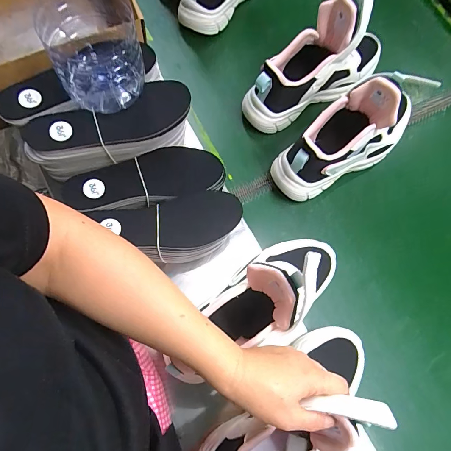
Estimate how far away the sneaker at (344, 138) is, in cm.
46.8
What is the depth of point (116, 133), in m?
0.394
